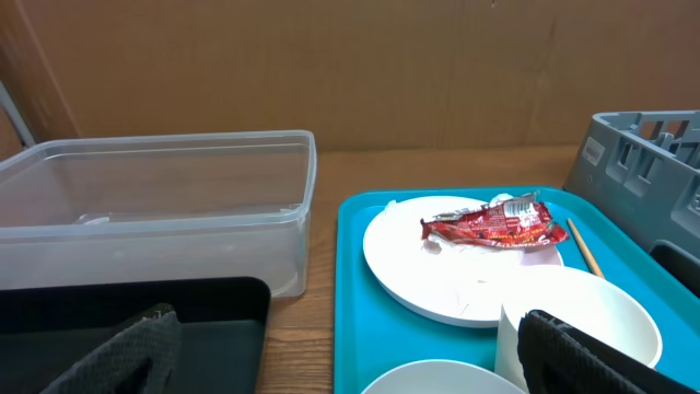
**In this image, is the tub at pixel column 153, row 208 less than 0.25 metres from the tips of the fingers? (yes/no)**
no

**How much further along its pointing direction must the tool tip go to reach the level of the plate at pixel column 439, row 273?**
0.205 metres

**Where does the wrapper sit, left or right, with respect to the gripper?**
right

**How far should you strafe to line up with the plate?**
0.085 metres right

